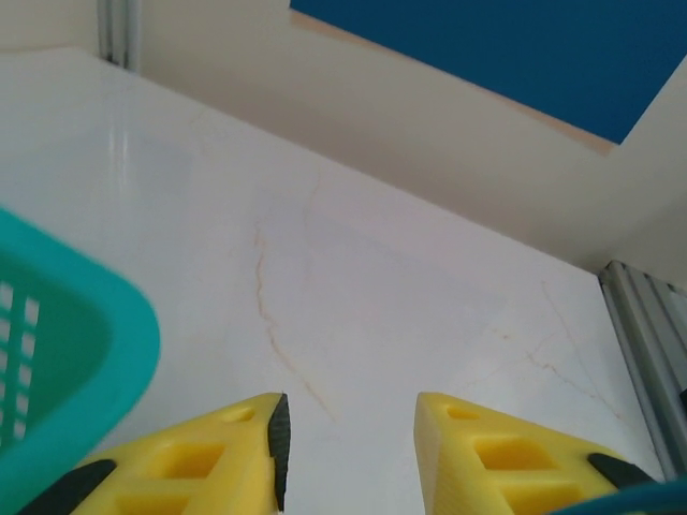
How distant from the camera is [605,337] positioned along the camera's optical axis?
0.38 meters

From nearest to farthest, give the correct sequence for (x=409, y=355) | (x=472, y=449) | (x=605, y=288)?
(x=472, y=449) → (x=409, y=355) → (x=605, y=288)

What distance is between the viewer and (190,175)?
38.4cm

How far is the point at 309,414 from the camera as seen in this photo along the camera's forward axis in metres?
0.23

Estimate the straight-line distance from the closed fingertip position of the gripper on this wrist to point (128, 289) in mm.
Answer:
80

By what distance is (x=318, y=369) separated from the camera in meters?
0.26

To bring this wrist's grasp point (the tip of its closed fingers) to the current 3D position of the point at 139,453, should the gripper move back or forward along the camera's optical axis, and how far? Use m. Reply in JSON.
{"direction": "back", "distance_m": 0.027}

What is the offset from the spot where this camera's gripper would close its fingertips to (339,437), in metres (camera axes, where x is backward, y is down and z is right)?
(-0.134, 0.063, -0.004)

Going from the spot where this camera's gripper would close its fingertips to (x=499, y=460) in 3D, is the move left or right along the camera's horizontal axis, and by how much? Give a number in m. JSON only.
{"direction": "right", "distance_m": 0.026}

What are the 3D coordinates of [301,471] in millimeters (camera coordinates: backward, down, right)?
(-207, 106, -21)

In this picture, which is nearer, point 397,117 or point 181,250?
point 181,250

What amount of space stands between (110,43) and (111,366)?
0.62m

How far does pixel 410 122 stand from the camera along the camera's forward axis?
1.715 ft

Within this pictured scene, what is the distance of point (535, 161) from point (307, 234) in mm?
304

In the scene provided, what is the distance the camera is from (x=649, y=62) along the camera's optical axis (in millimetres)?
418

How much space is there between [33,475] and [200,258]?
227 mm

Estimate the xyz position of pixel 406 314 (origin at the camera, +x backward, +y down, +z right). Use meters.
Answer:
(-0.324, 0.044, 0.048)

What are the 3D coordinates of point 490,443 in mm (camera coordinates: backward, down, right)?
(-72, 32, 25)

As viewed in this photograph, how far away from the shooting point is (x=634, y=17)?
40.6 centimetres

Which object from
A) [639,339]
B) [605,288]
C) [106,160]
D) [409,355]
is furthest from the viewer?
[605,288]

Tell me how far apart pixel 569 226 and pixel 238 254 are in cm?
41.5

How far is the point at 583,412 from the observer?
298mm

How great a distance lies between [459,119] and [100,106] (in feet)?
1.30

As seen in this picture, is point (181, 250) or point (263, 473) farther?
point (181, 250)

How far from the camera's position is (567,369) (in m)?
0.33

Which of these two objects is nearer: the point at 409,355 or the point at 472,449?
the point at 472,449

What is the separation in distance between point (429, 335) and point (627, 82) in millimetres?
352
